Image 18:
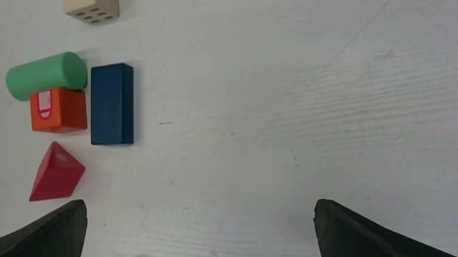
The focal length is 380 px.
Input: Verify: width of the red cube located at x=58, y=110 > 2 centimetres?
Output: yes
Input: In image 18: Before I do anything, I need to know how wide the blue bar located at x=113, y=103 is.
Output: Best guess: 3.2 centimetres.
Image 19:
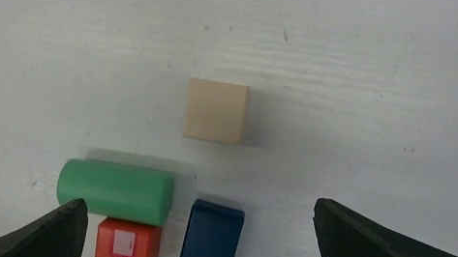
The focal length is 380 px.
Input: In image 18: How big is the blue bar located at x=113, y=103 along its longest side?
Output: 5.8 centimetres.
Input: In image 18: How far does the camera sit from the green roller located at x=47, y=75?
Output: About 28.0 centimetres.
